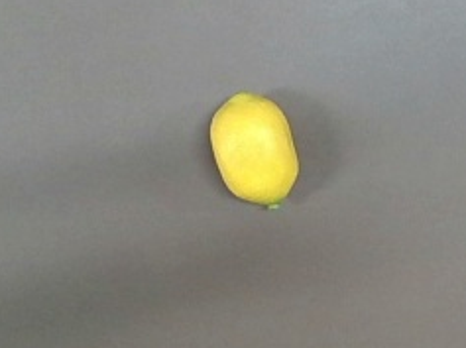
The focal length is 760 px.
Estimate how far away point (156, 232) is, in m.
0.613
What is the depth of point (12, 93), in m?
0.601
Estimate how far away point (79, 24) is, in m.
0.595
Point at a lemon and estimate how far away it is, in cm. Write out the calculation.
Position in the image: (252, 146)
Edge pixels: (239, 93), (267, 205)
Apparent size = sqrt((267 - 239)**2 + (205 - 93)**2) = 115 px
Physical size ~ 8.7 cm
Distance from the camera = focal length * physical size / apparent size = 760 * 8.7 / 115 = 57.5 cm
